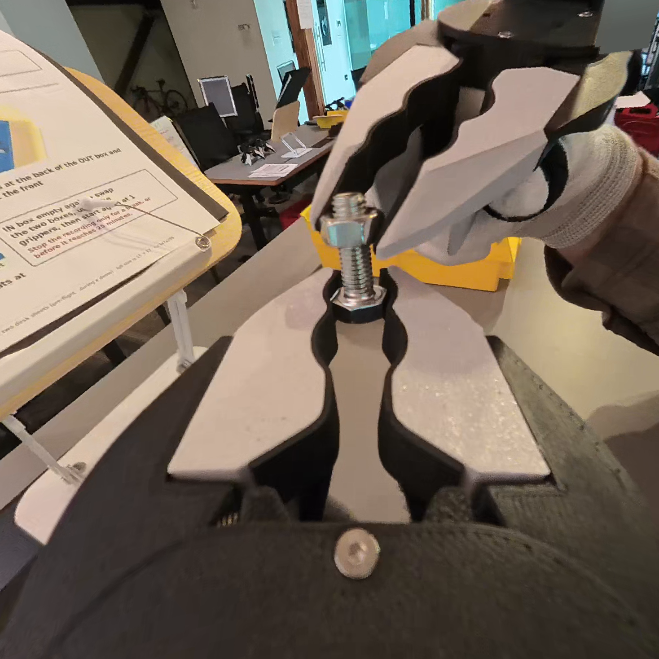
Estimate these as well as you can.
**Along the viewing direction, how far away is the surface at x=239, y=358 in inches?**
about 3.5 inches

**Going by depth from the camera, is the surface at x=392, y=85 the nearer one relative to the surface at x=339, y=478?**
yes

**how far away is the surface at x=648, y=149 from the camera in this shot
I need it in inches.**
about 70.7 inches

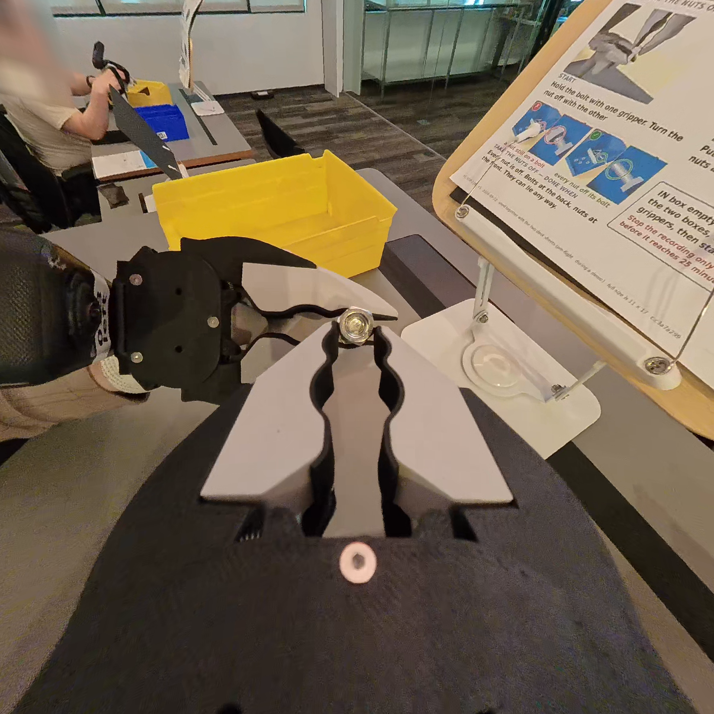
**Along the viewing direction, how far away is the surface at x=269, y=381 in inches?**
about 3.8 inches

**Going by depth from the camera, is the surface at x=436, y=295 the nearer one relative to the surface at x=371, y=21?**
yes

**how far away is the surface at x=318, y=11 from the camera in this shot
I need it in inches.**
about 150.7 inches

